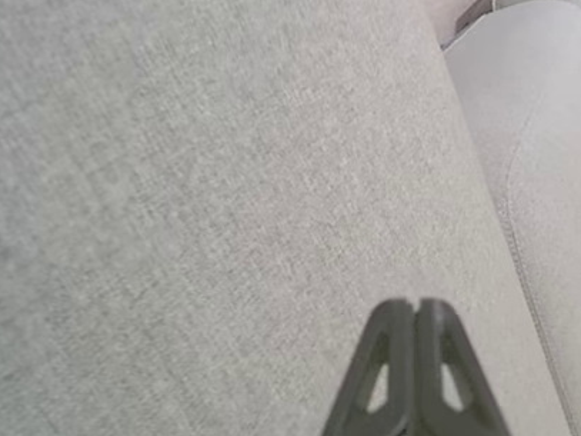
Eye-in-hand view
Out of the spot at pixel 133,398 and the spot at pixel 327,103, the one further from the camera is the spot at pixel 327,103.
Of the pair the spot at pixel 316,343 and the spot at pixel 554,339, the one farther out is the spot at pixel 554,339.
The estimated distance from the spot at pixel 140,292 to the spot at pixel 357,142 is 5.2 in.
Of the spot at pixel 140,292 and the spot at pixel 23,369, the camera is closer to the spot at pixel 23,369.
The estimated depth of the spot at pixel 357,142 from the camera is 10.9 in.
